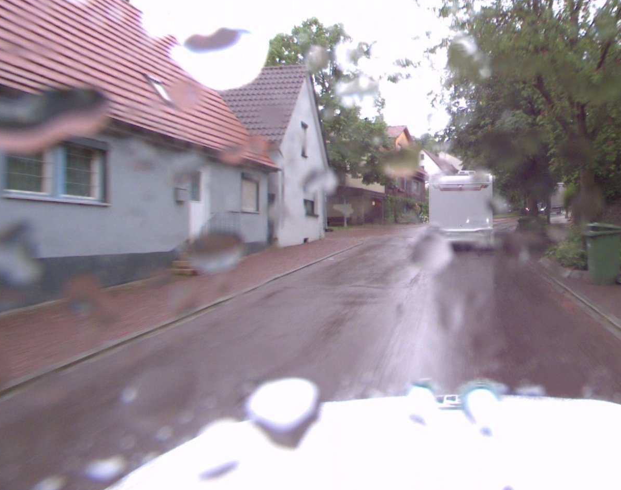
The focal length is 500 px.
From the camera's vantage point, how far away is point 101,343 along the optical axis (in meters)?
6.78

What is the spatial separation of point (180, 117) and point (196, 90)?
10.1ft

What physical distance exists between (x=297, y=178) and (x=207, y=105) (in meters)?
4.59

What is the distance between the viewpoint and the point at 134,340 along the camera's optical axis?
7.01 metres

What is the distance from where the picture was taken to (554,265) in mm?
10519

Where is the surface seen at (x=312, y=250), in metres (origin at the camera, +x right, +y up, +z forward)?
(0.24, -0.17, 17.95)

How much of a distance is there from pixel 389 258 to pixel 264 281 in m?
4.72

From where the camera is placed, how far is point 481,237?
1603cm

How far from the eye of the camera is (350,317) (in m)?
7.22

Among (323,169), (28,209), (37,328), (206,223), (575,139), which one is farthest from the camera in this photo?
(323,169)

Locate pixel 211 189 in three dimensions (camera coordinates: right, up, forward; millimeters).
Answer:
(-2380, 1470, 14319)

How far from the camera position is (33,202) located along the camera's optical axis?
9.31m

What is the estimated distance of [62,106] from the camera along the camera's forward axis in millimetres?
9300

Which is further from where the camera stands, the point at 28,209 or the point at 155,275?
the point at 155,275

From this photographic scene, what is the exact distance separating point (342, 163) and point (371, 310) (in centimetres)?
2875

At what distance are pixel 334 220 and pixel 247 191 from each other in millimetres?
23172

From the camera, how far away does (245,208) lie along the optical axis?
53.2 feet

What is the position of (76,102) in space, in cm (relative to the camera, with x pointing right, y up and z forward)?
(-380, 247, 993)

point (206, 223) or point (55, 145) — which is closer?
point (55, 145)

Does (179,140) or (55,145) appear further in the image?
(179,140)

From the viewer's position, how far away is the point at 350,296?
9032 mm

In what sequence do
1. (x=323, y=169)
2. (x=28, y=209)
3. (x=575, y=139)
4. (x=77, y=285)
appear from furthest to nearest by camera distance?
(x=323, y=169)
(x=575, y=139)
(x=77, y=285)
(x=28, y=209)

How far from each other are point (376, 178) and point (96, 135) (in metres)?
28.4
